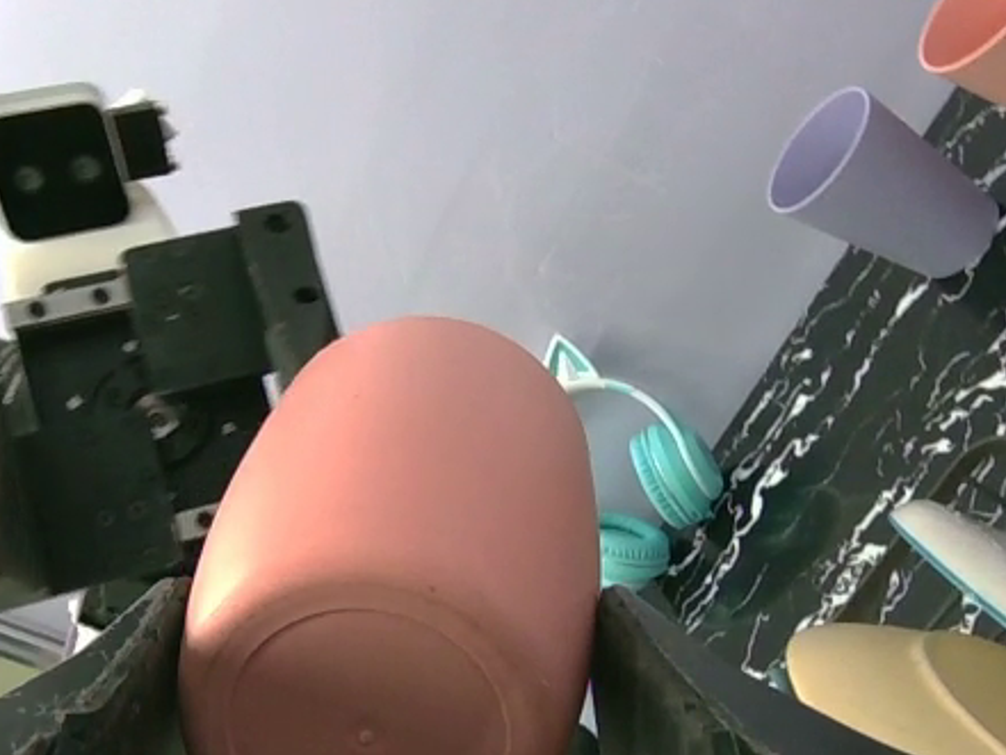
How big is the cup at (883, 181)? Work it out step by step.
Real size ≈ 14.6 cm
Edge pixels: (792, 136), (994, 237)
Size in pixels = sqrt((994 - 792)^2 + (237 - 136)^2) = 226 px
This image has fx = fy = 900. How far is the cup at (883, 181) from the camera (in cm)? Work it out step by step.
Depth = focal length * real size / size in pixels = 900 * 14.6 / 226 = 58.1 cm
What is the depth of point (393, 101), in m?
0.688
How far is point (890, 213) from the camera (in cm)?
56.5
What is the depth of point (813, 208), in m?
0.567
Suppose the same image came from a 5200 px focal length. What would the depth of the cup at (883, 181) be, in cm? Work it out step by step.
Depth = focal length * real size / size in pixels = 5200 * 14.6 / 226 = 335.9 cm
